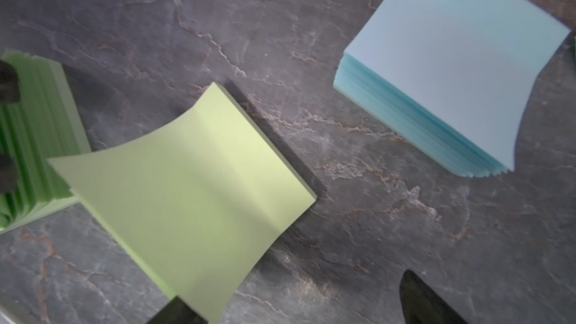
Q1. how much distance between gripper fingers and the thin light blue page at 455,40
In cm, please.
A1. 12.9 centimetres

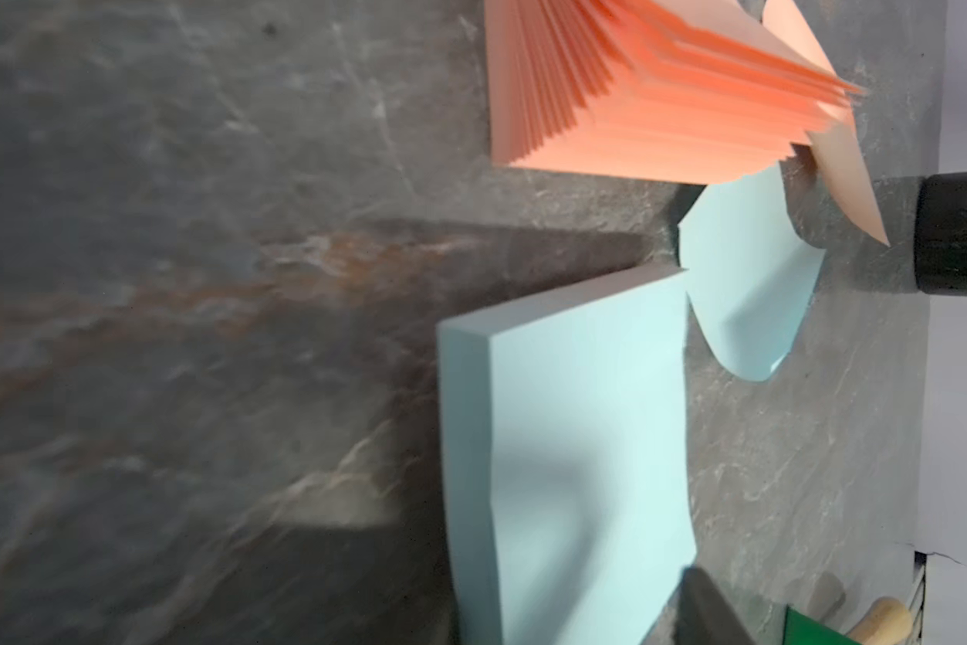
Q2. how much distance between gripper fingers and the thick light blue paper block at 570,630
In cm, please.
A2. 0.6 centimetres

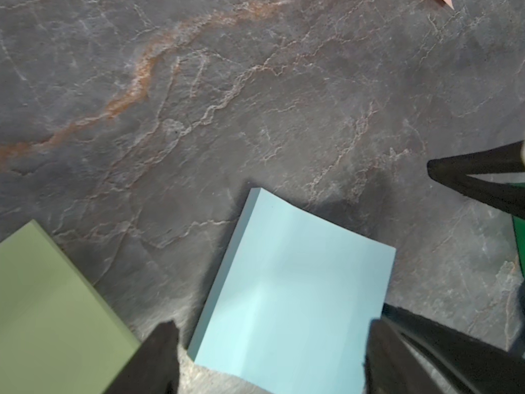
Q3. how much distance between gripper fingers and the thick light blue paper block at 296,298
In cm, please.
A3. 6.7 centimetres

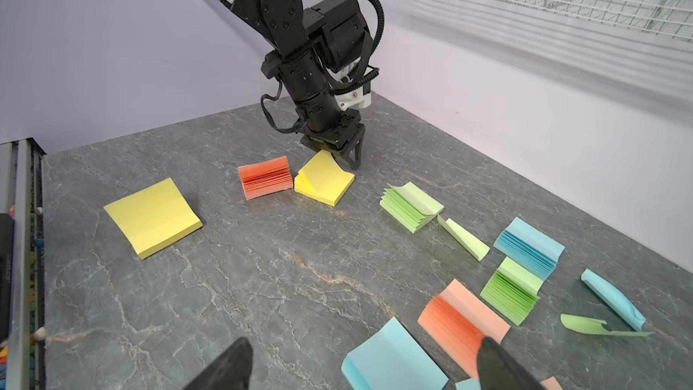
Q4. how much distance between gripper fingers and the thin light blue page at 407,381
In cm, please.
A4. 18.8 centimetres

